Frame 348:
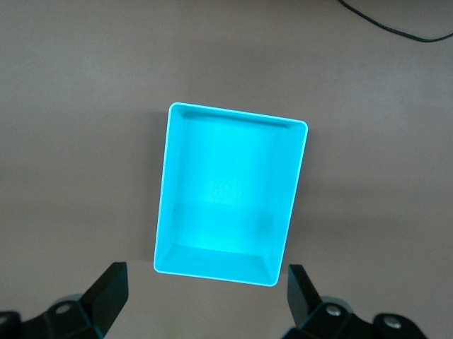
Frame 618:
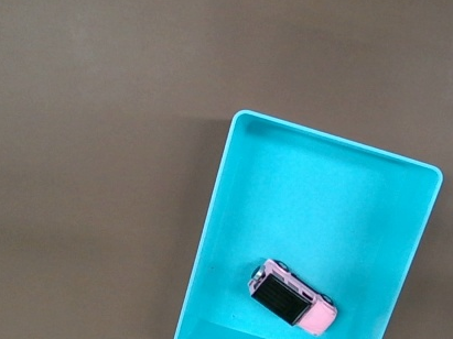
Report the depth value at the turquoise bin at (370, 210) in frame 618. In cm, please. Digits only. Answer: 54.9
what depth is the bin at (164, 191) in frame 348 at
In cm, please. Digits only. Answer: 47.5
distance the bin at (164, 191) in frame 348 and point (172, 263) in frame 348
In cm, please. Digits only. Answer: 15.5
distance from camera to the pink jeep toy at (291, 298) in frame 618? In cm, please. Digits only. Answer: 53.2
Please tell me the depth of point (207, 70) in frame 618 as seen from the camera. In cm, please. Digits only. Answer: 56.3
